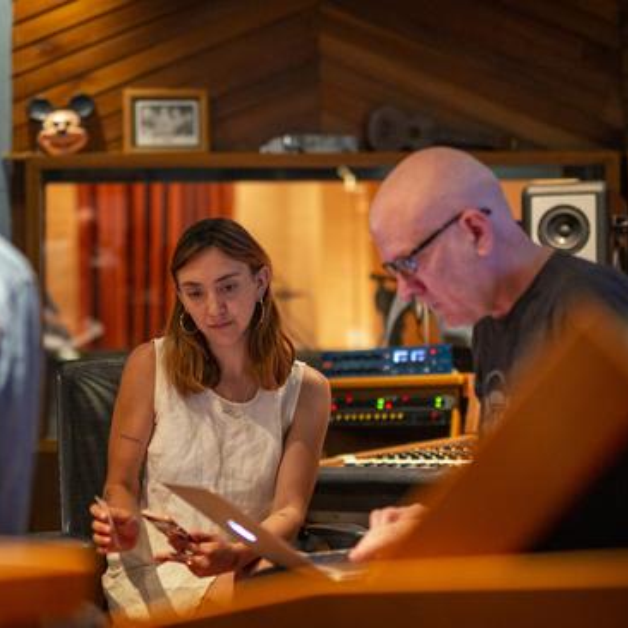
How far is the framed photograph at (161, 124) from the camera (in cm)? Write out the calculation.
Endpoints: (122, 120), (209, 120)
Real span ≈ 38.4 cm
Apparent span = 209 - 122 = 87 px
Focal length ≈ 1470 px
Distance from the camera = focal length * real span / apparent span = 1470 * 38.4 / 87 = 648.8 cm
